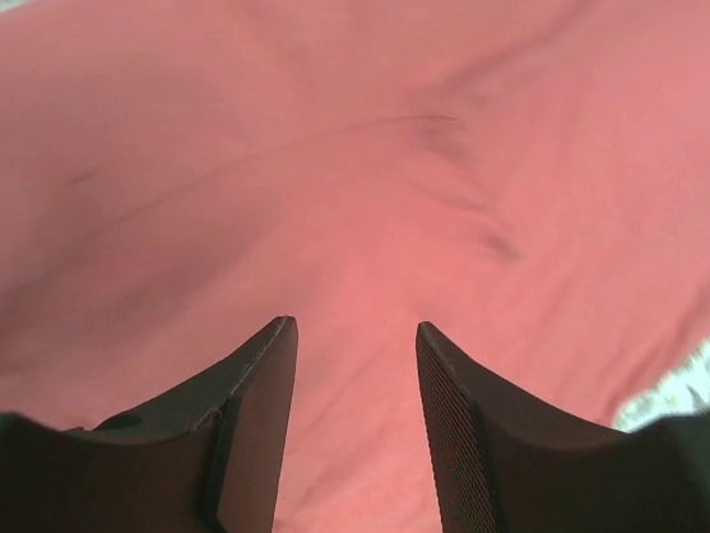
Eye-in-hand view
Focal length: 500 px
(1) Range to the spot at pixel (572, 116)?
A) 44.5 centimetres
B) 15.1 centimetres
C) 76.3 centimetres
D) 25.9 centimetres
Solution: D
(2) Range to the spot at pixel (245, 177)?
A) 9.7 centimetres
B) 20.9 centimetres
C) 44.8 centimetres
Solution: B
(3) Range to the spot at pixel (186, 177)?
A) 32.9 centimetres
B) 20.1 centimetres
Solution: B
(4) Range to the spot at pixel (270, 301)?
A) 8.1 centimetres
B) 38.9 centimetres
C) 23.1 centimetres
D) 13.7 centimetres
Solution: C
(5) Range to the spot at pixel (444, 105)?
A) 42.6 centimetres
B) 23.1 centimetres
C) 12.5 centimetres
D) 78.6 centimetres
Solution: B
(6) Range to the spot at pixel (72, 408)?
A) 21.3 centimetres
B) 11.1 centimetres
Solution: A
